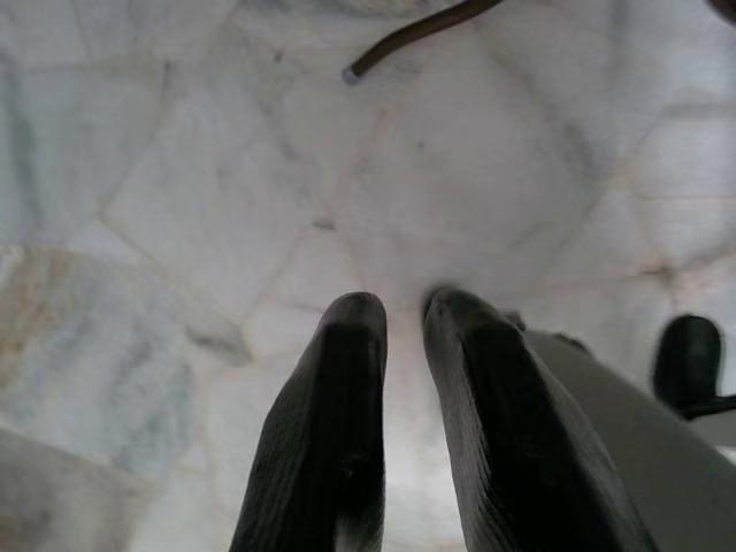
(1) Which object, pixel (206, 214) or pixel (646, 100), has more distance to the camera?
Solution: Pixel (206, 214) is more distant.
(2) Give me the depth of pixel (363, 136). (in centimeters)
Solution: It's about 69.1 cm away.
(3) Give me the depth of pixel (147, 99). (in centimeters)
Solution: About 80.9 cm from the camera.
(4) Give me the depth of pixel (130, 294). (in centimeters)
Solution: About 77.7 cm.
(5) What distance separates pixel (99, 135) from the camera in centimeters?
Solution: Somewhere near 83.1 cm.
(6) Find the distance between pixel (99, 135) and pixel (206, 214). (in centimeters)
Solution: About 28.5 cm, straight-line.
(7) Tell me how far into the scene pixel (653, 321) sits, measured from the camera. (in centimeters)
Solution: The camera is 62.1 cm from pixel (653, 321).
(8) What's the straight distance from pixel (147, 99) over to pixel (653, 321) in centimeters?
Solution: The distance is about 87.1 cm.
